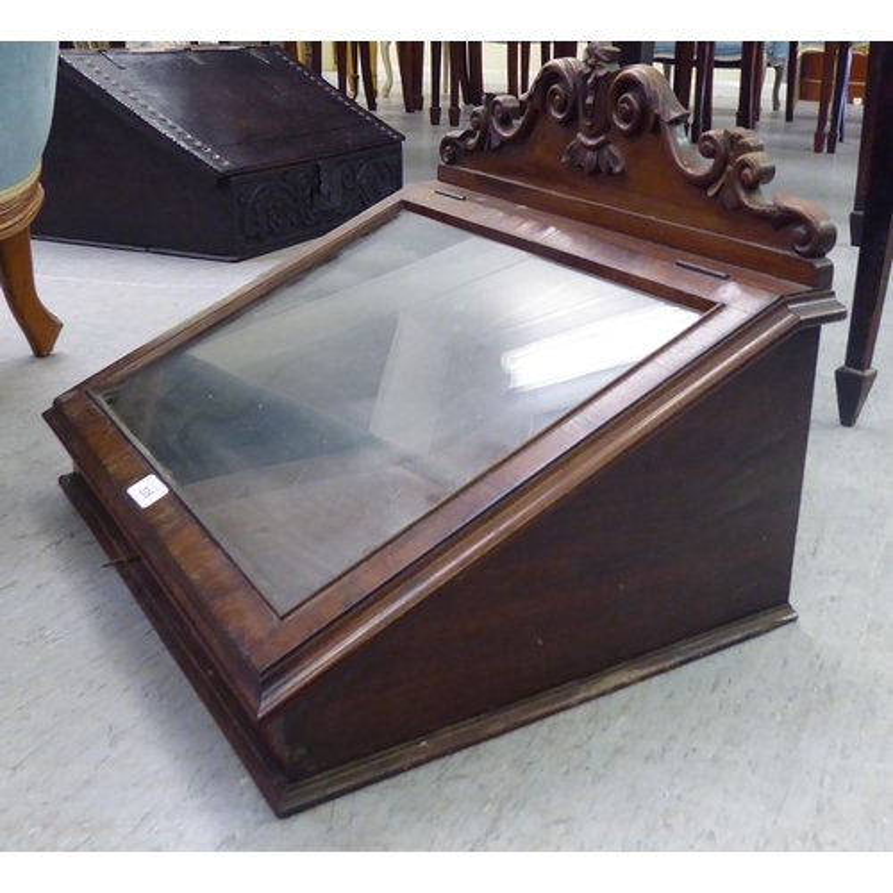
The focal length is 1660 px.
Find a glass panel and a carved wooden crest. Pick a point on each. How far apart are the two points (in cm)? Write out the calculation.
Glass panel: pixel (375, 390), depth ≈ 144.4 cm
Carved wooden crest: pixel (636, 166), depth ≈ 145.7 cm
Gap across the image ≈ 30.1 cm
Depth gap = 145.7 - 144.4 = 1.3 cm
Straight-line distance = √(gap across the image² + depth gap²) = √(30.1² + 1.3²) = 30.1 cm
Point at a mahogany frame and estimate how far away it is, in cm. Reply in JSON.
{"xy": [506, 517], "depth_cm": 124.5}
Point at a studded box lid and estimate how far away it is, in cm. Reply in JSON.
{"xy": [233, 104], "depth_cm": 282.6}
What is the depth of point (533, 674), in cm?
132.4
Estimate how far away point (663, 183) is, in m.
1.432
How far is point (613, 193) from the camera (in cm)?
148.6
